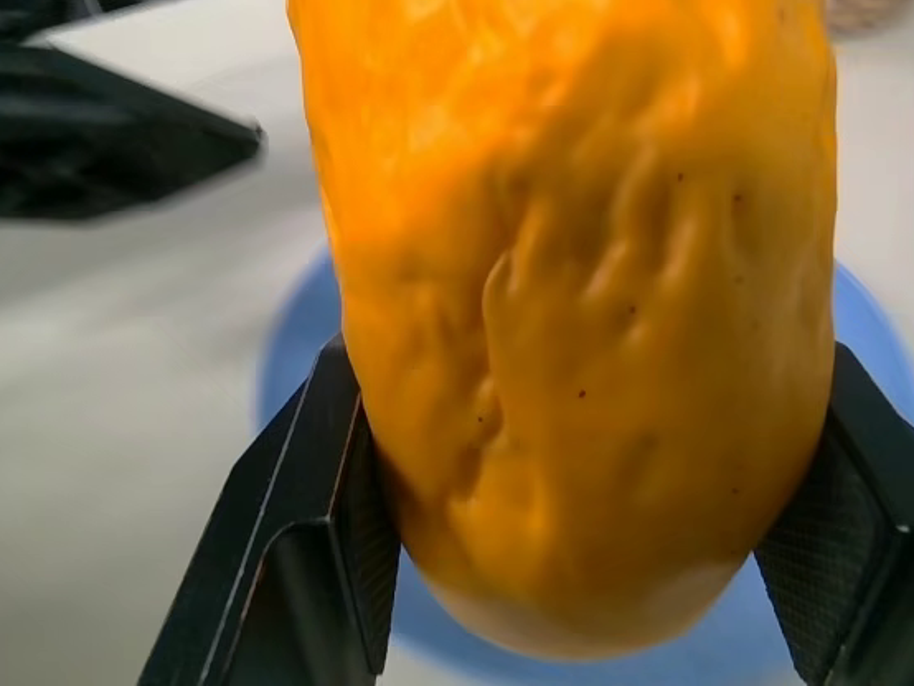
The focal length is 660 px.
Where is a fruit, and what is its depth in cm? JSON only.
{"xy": [571, 91], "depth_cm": 5.2}
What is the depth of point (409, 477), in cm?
6.3
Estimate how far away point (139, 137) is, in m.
0.091
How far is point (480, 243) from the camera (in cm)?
5.4
